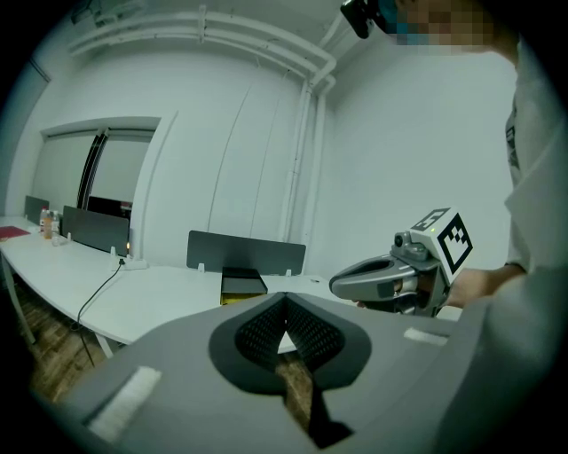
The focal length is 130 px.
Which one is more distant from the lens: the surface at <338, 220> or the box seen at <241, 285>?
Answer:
surface at <338, 220>
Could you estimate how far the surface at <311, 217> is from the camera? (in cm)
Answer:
106.6
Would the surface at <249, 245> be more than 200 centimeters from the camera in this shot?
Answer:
no
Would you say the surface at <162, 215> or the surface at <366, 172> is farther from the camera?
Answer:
surface at <366, 172>
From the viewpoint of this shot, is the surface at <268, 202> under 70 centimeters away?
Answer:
no
